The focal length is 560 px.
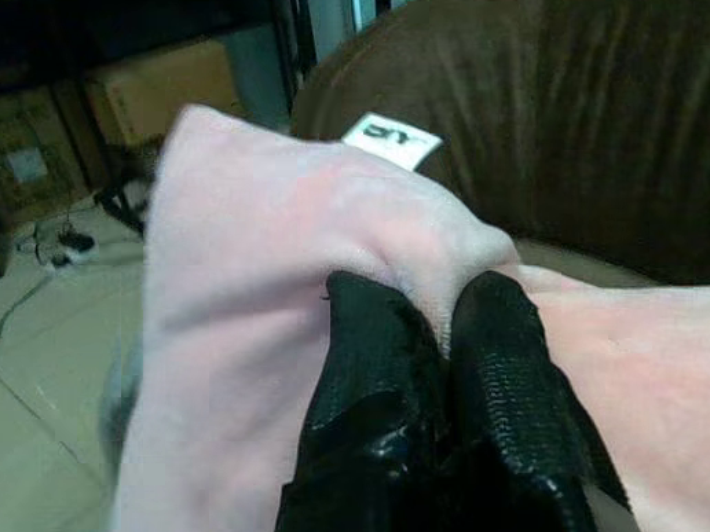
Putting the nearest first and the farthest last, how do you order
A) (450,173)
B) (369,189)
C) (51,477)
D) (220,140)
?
(369,189) → (220,140) → (450,173) → (51,477)

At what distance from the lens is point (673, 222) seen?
0.56 m

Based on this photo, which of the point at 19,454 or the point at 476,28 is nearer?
the point at 476,28

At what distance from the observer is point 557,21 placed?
624mm

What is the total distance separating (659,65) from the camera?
1.802 feet

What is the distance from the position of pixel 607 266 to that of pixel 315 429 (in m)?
0.65

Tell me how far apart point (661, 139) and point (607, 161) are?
0.06 meters

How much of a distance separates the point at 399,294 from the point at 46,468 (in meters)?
1.14

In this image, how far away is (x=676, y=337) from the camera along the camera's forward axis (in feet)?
0.34

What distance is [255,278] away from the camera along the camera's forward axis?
0.12 metres

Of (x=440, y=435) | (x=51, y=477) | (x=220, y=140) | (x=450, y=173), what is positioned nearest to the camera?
(x=440, y=435)

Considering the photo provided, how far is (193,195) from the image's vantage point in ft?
0.48

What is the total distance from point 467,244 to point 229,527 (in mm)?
77

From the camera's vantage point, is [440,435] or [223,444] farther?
[223,444]

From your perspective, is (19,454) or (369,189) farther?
(19,454)

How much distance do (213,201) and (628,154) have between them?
1.845 feet

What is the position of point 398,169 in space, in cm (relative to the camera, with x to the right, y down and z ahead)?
(0.9, -2.1, 12.0)

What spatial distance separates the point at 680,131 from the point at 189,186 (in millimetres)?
549

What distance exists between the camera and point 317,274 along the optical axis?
0.353ft

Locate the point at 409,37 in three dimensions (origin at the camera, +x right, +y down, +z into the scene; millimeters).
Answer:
(67, -281, 672)

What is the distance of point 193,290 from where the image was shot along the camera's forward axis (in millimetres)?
132

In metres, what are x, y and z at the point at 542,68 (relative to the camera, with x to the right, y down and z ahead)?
(0.221, -0.233, 0.636)

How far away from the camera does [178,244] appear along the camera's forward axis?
0.464 feet
